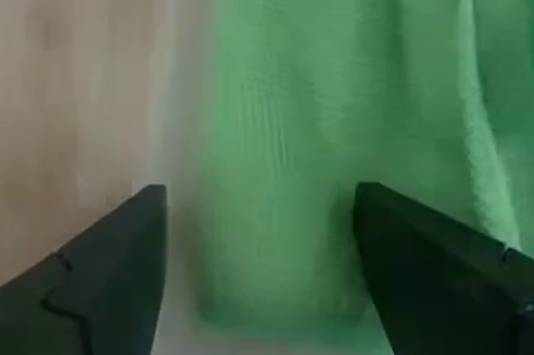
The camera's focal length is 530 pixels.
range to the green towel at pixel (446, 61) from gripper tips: 6 centimetres.
